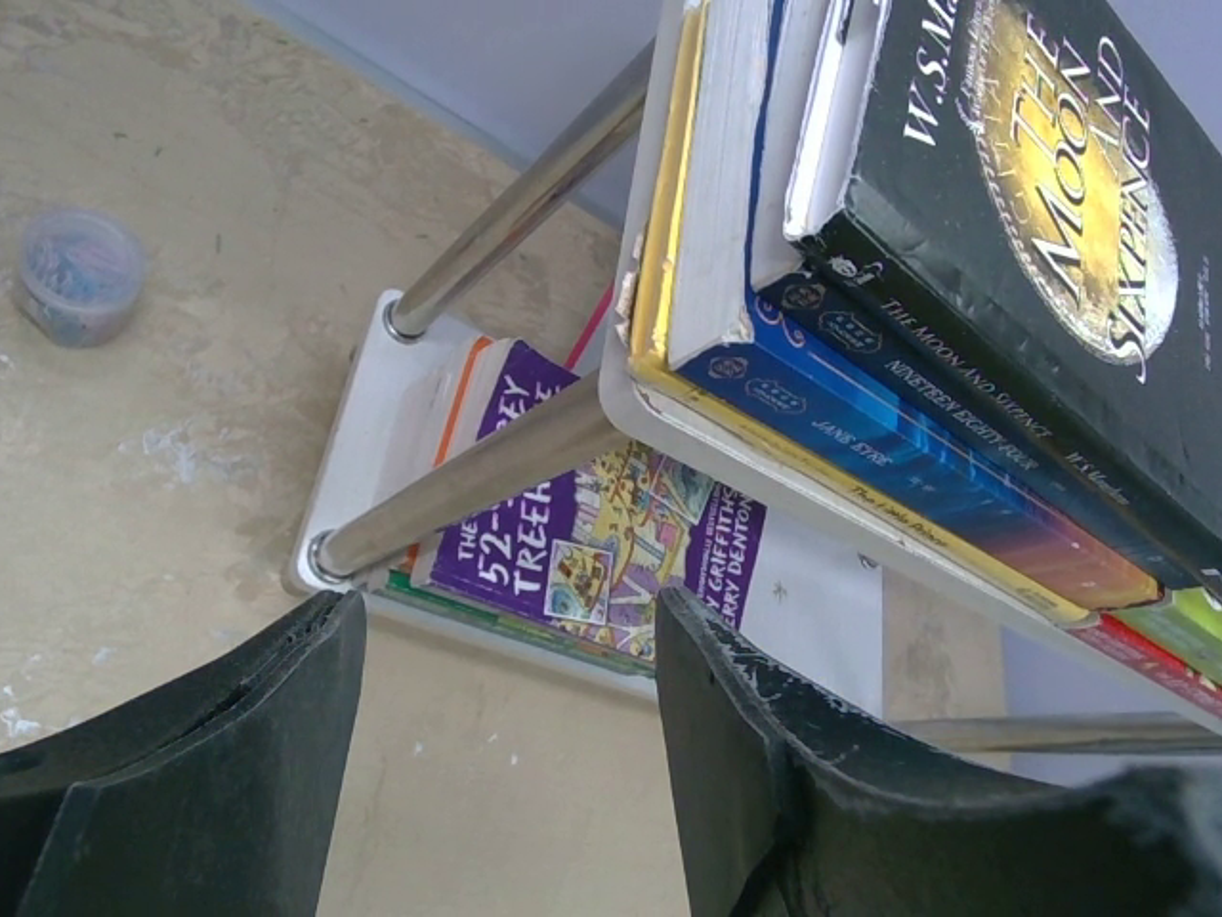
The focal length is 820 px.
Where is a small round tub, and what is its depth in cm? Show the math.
Pixel: (77, 274)
Edge pixels: (71, 346), (90, 210)
Size in the image = sqrt((90 - 71)^2 + (346 - 210)^2) = 137 px
Actual size: about 7.5 cm
Depth = focal length * actual size / size in the image = 820 * 7.5 / 137 = 44.9 cm
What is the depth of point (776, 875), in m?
0.071
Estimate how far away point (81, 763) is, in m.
0.070
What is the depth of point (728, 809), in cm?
8.8
